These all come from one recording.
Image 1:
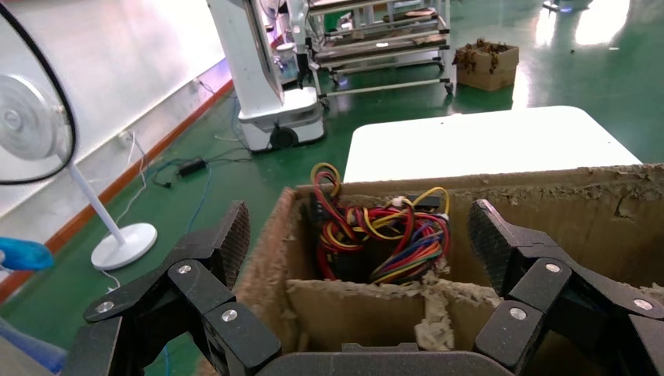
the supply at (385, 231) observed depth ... 0.24 m
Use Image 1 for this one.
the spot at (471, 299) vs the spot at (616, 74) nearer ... The spot at (471, 299)
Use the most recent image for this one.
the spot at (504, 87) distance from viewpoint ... 2.75 m
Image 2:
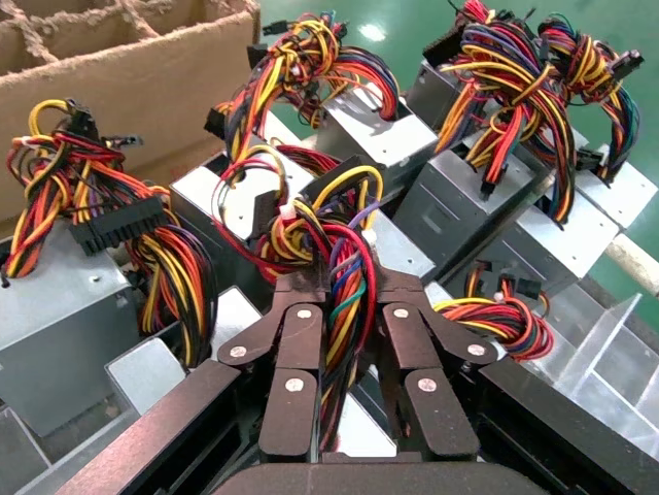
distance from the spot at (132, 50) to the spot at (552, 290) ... 0.39 m
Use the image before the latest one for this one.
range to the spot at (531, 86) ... 2.68 m
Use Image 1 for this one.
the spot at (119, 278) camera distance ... 1.78 m
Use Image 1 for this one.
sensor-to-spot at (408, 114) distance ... 2.69 m
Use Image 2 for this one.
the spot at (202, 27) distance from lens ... 0.41 m
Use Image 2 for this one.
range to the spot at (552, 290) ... 0.34 m
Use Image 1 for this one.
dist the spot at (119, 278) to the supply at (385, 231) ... 1.98 m
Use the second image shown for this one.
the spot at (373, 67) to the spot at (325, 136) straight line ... 0.07 m
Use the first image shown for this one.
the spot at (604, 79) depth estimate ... 2.56 m
